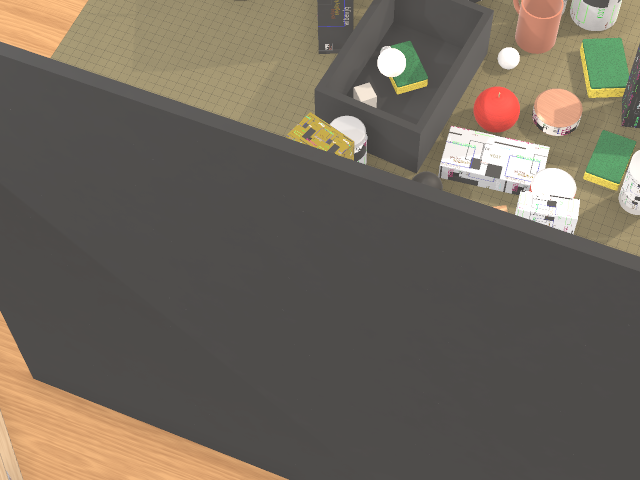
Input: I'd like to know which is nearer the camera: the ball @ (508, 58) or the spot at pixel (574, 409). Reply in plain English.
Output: The closer one is the spot at pixel (574, 409).
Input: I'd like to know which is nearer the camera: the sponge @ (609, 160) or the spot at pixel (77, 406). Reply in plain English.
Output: The closer one is the sponge @ (609, 160).
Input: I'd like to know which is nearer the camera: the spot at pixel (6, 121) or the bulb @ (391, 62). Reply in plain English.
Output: The closer one is the spot at pixel (6, 121).
